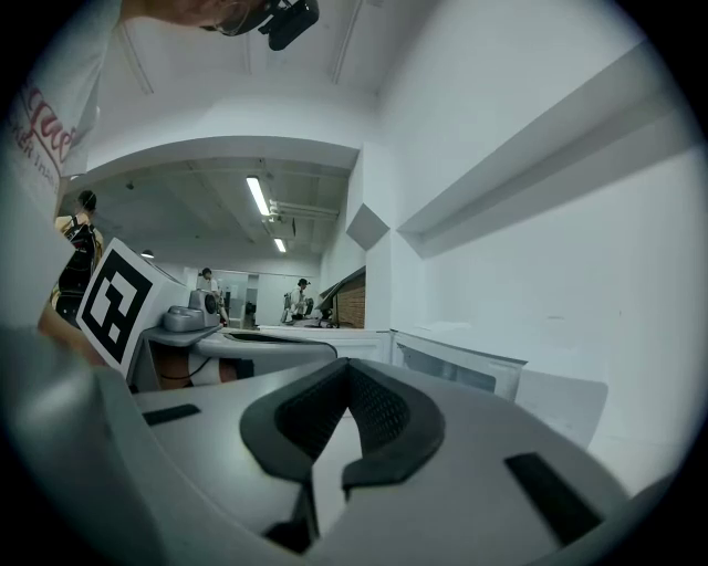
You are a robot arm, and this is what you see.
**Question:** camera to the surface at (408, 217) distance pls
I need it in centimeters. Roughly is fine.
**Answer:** 75

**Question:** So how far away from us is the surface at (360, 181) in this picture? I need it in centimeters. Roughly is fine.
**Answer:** 96

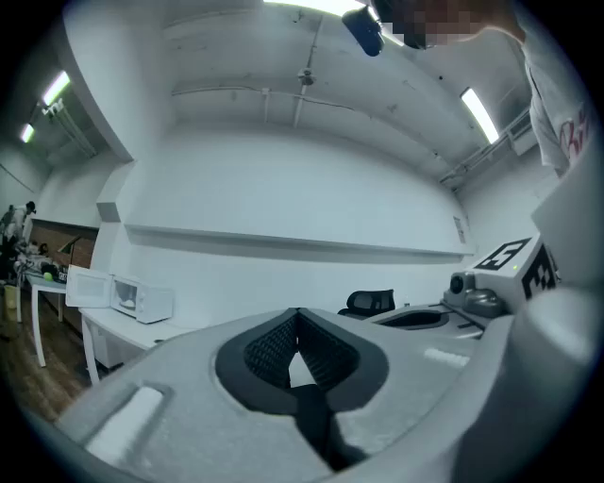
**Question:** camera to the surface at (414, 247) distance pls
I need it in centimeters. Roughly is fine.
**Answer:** 148

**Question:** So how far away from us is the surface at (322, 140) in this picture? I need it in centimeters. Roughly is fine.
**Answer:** 172

